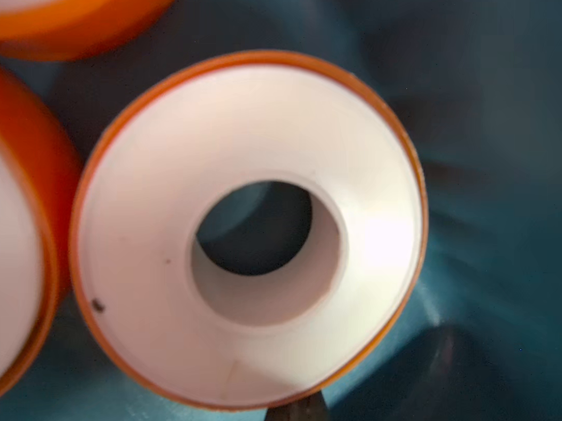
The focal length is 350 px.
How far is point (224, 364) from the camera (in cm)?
7.3
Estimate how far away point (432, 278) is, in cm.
10.8
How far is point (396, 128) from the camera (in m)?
0.067
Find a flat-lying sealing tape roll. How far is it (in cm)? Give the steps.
Location: (227, 340)
Opposite edges: (174, 75), (322, 386)
Size in pixels = √((322 − 174)² + (386 − 75)²) = 344 px
Physical size ≈ 6.7 cm
Distance = focal length × physical size ÷ size in pixels = 350 × 6.7 ÷ 344 = 6.8 cm
